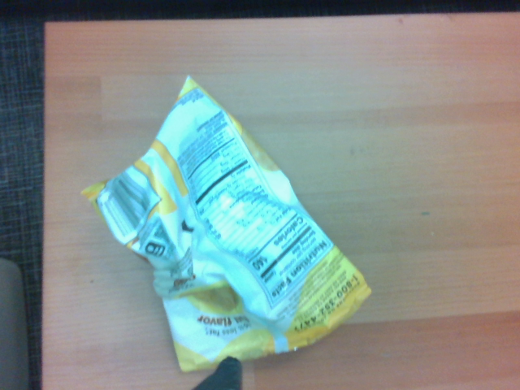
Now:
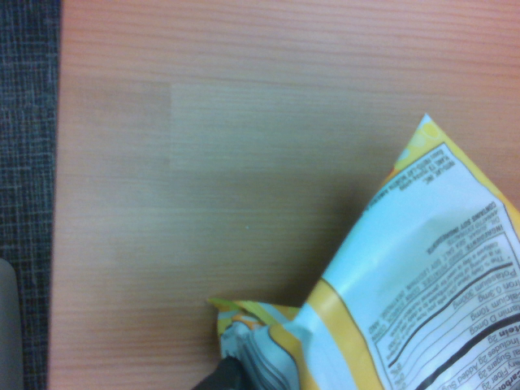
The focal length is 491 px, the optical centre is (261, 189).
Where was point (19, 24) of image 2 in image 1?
[20, 78]
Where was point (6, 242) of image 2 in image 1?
[13, 248]
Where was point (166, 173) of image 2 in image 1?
[100, 121]
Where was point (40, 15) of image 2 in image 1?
[37, 70]
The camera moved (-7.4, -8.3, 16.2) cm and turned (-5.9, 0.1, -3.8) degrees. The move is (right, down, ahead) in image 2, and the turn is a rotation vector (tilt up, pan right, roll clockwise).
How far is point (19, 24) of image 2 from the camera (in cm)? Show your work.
Same point in image 1: (20, 78)
Lens distortion: small
Without the rotation = (20, 78) rotated by (5.9, -0.1, 3.8) degrees = (21, 7)
Disparity in y = 7 − 24 = -17 px
Pixels from centre = 7 − 189 = -182 px
Depth = (focal length × move down − pixels from centre × move ahead) ÷ disparity = (491 × (-8.3) − (-182) × 16.2) ÷ (-17) = (-4075.3 − (-2948.4)) ÷ (-17) = -1126.9 ÷ (-17) = 66.3 cm
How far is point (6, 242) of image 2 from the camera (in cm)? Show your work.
Same point in image 1: (13, 248)
Lens distortion: small
Without the rotation = (13, 248) rotated by (5.9, -0.1, 3.8) degrees = (12, 181)
Disparity in y = 181 − 242 = -61 px
Pixels from centre = 181 − 189 = -8 px
Depth = (focal length × move down − pixels from centre × move ahead) ÷ disparity = (491 × (-8.3) − (-8) × 16.2) ÷ (-61) = (-4075.3 − (-129.6)) ÷ (-61) = -3945.7 ÷ (-61) = 64.7 cm
